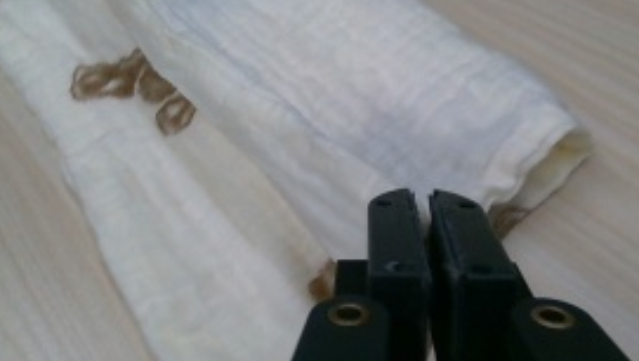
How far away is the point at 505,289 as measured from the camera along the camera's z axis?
0.07m

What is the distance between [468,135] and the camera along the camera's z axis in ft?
0.56

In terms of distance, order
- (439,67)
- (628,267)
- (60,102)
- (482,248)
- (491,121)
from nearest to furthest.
(482,248)
(628,267)
(491,121)
(439,67)
(60,102)

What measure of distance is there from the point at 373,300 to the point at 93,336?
0.383 ft

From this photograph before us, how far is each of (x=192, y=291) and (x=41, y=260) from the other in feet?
0.18

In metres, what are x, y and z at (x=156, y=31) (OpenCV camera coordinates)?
(-0.063, -0.058, 0.208)

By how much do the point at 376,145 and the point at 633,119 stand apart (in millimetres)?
94

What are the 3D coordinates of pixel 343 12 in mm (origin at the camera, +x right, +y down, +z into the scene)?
(11, -72, 221)

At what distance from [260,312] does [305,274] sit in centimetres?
1.7

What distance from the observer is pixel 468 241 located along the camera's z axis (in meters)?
0.08

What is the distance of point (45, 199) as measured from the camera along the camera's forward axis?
193 millimetres

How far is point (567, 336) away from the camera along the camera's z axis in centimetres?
6.2

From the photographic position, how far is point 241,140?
17.8 centimetres

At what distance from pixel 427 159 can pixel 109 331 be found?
11.4 centimetres

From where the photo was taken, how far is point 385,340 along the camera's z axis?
0.06 m

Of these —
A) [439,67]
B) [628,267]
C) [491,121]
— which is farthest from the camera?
[439,67]

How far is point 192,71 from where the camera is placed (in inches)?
7.61

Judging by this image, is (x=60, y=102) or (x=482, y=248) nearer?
(x=482, y=248)

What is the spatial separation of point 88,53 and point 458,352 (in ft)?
0.73

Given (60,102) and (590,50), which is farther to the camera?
(60,102)

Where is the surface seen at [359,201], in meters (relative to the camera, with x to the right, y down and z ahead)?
(0.011, 0.006, 0.140)

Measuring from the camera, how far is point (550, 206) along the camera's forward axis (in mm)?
161
